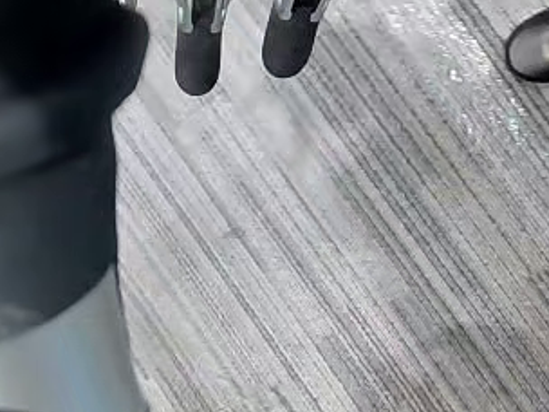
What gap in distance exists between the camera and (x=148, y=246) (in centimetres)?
72.6

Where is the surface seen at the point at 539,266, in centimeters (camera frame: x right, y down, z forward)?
(26.5, 6.0, 63.7)

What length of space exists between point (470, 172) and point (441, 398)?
0.874ft

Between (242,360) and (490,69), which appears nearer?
(490,69)

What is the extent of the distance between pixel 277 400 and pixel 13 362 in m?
0.694

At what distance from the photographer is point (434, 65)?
1.982 feet

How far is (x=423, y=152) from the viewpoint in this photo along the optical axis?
630 millimetres

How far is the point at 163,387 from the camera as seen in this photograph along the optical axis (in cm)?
77.0

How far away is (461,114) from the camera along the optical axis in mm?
611

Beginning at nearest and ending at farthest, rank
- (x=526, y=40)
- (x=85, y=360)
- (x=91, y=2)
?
(x=91, y=2)
(x=85, y=360)
(x=526, y=40)

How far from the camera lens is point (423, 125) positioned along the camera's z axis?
62.2 centimetres

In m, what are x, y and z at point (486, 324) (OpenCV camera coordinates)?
(0.224, 0.127, 0.664)

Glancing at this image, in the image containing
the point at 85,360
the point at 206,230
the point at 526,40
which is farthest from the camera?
the point at 206,230

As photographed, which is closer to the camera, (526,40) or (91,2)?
(91,2)

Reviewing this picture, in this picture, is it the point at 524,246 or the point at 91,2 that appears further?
the point at 524,246

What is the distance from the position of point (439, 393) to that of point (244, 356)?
0.227 metres

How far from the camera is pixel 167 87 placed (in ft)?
2.199

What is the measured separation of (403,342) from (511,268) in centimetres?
14.3

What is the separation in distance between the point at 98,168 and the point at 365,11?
58.0 centimetres

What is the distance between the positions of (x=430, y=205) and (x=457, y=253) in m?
0.060

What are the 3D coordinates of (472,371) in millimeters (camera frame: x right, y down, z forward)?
(213, 183, 679)

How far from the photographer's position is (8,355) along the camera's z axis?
0.074 metres

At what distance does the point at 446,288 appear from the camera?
66.3cm
